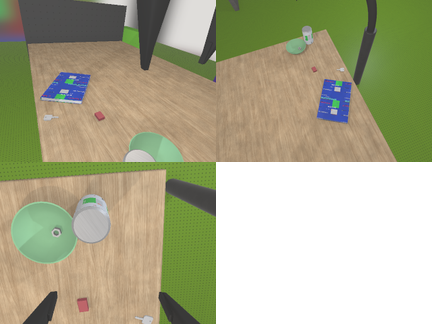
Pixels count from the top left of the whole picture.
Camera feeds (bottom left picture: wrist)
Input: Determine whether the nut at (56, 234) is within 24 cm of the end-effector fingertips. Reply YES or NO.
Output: NO
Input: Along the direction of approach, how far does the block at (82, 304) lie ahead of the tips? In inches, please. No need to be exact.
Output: 12 in
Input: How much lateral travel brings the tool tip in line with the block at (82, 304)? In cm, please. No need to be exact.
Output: 4 cm left
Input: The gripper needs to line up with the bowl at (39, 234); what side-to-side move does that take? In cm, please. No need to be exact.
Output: 14 cm left
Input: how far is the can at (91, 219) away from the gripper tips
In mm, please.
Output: 200 mm
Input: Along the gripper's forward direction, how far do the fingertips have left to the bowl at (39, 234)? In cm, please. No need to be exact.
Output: 32 cm
